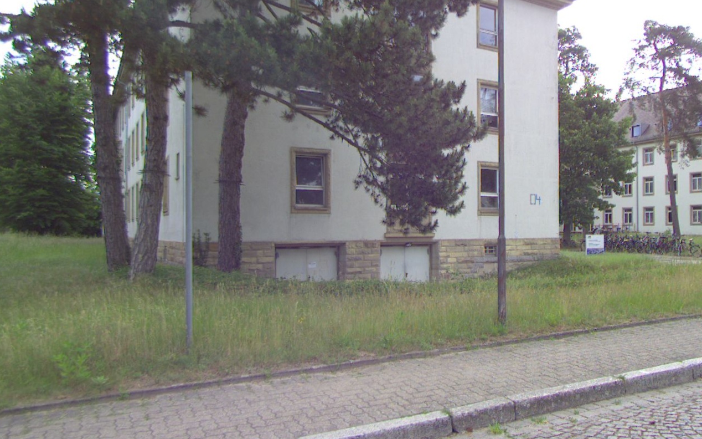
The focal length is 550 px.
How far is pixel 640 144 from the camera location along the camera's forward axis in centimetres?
6392

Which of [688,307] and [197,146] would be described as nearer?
[688,307]

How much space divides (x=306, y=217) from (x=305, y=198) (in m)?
3.66

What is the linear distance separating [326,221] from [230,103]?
6.74 m

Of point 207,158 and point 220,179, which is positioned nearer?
point 220,179

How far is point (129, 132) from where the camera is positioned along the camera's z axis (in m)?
36.7

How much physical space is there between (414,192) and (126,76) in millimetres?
7186

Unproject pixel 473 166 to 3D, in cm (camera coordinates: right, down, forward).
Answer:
(529, -222, 2313)

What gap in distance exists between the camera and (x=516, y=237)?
2415 cm

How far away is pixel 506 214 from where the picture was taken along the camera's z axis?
78.7 ft

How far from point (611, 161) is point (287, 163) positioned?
2584 cm

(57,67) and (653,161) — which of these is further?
(653,161)

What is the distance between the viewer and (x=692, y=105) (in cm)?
4773

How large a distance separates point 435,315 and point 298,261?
12.8 metres

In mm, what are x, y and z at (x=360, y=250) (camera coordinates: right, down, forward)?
(371, 1137, 20731)

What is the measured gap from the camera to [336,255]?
20658mm

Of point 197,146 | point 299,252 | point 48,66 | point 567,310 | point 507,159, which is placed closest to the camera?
point 567,310

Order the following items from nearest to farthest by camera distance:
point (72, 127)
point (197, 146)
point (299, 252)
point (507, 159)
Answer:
point (197, 146) < point (299, 252) < point (507, 159) < point (72, 127)

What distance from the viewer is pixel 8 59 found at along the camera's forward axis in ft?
31.0

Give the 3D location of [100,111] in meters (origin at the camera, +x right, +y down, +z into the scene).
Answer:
(-6.24, -2.60, 14.25)

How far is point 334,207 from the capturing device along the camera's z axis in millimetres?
20327

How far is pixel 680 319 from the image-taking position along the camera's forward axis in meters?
7.94

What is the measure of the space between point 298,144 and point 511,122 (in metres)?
10.3
